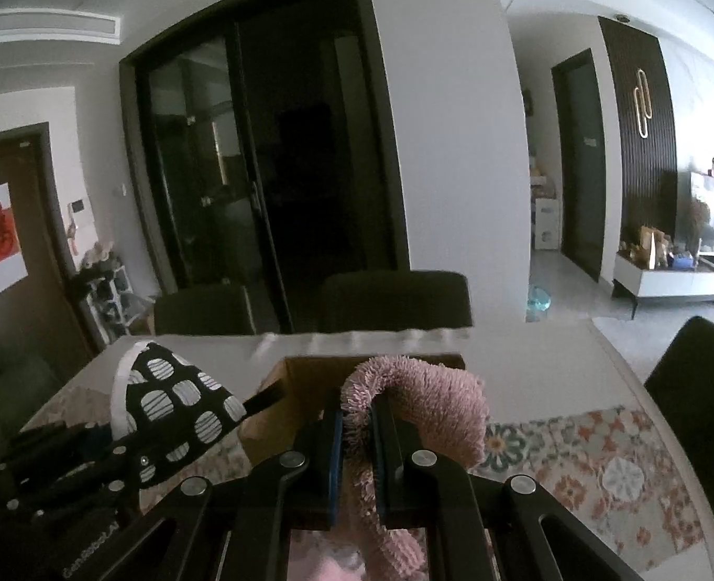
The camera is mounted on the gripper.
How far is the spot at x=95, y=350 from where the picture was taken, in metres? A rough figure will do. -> Approximately 1.8 metres
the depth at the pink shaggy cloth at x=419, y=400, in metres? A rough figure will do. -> Approximately 0.1 metres
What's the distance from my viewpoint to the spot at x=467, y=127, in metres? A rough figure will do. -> Approximately 1.2 metres
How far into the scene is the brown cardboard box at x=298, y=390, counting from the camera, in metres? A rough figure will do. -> Approximately 0.4 metres
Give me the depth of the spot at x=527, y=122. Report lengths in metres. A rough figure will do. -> Approximately 3.1 metres
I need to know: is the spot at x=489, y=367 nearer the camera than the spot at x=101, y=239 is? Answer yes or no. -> Yes
